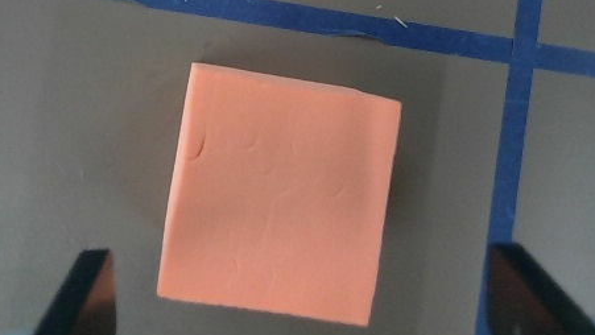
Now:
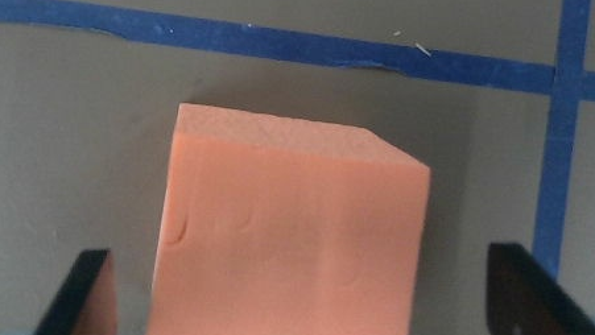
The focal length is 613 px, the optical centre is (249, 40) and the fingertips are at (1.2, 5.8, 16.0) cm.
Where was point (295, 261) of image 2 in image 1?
[291, 174]
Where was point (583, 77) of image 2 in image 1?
[537, 48]
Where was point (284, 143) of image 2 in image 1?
[283, 82]
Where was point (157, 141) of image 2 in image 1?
[172, 94]
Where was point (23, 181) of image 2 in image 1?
[55, 126]
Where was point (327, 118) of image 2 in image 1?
[319, 78]
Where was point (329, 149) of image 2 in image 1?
[320, 89]
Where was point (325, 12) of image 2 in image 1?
out of view
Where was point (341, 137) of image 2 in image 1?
[331, 87]
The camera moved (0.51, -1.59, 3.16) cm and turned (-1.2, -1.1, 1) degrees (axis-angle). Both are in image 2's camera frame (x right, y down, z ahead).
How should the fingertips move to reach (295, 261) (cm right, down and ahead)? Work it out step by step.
Same point in image 1: (291, 174)
Lens distortion: small
Corrected for the turn = (291, 174) rotated by (1.2, 1.1, -1) degrees = (305, 160)
Disparity in y = 160 - 261 = -101 px
Pixels from centre = 160 - 40 = 120 px
Depth = (focal length * move down - pixels from centre * move ahead) / disparity = (613 * (-1.59) - 120 * 3.16) / (-101) = (-974.67 - 379.2) / (-101) = -1353.87 / (-101) = 13.4 cm
Right of the camera = (x - centre x) * depth / focal length = (295 - 249) * 13.4 / 613 = 1.0 cm
Down from the camera = (y - centre y) * depth / focal length = (261 - 40) * 13.4 / 613 = 4.8 cm
From the fingertips = (right, down, depth) - fingertips = (1.0, 4.8, 13.4) - (1.2, 5.8, 16.0) = (-0.2, -1.0, -2.6) cm
Would closing now pinch that exact spot? maybe
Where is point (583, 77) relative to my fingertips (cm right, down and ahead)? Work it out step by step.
Same point in image 1: (537, 48)
Lens distortion: small
Corrected for the turn = (537, 48) rotated by (1.2, 1.1, -1) degrees = (551, 30)
Disparity in y = 30 - 77 = -47 px
Pixels from centre = 30 - 40 = -10 px
Depth = (focal length * move down - pixels from centre * move ahead) / disparity = (613 * (-1.59) - (-10) * 3.16) / (-47) = (-974.67 - (-31.6)) / (-47) = -943.07 / (-47) = 20.1 cm
Right of the camera = (x - centre x) * depth / focal length = (583 - 249) * 20.1 / 613 = 11.0 cm
Down from the camera = (y - centre y) * depth / focal length = (77 - 40) * 20.1 / 613 = 1.2 cm
From the fingertips = (right, down, depth) - fingertips = (11.0, 1.2, 20.1) - (1.2, 5.8, 16.0) = (9.8, -4.6, 4.1) cm
Would closing now pinch that exact spot? no
